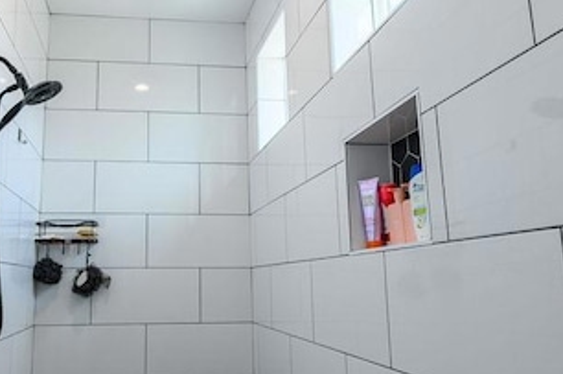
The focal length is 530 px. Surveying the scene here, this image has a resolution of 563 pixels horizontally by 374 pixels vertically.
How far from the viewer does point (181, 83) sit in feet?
8.52

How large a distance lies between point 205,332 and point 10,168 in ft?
3.81

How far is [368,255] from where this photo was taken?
4.54 ft

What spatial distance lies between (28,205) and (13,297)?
0.43 metres

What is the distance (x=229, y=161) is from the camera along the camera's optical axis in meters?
2.61

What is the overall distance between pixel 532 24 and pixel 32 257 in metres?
2.01

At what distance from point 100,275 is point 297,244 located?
0.95 metres

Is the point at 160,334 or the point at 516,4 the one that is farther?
the point at 160,334

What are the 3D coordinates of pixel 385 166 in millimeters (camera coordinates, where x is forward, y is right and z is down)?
(1528, 268, -56)

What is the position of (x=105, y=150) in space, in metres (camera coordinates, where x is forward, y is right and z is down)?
(2.43, -0.85, -0.18)

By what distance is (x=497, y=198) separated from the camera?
0.94 m

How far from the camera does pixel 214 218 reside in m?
2.54

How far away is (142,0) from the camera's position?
246 cm

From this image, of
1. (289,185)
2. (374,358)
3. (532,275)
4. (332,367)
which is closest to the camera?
(532,275)

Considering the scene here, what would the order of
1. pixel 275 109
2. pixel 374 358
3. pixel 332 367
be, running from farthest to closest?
1. pixel 275 109
2. pixel 332 367
3. pixel 374 358

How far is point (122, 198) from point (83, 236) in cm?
27

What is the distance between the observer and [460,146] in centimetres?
103

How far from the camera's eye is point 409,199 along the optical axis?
4.34ft

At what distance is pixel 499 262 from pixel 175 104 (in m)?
1.94

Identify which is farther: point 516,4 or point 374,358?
point 374,358

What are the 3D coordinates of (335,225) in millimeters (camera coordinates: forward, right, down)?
(1592, 142, 112)

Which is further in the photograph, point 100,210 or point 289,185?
point 100,210

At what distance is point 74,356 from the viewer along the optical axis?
222 cm
